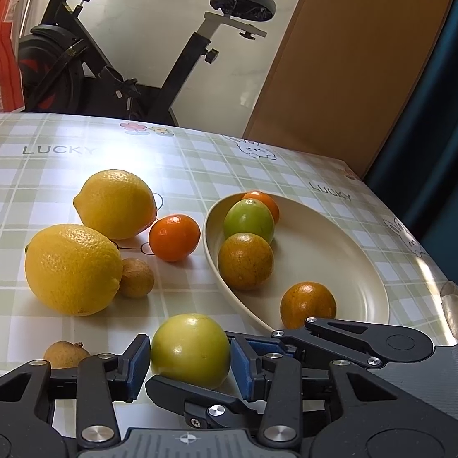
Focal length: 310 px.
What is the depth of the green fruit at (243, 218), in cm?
27.1
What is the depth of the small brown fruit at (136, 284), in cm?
21.2
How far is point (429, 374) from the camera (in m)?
0.109
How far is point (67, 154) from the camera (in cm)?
33.0
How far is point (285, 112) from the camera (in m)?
0.620
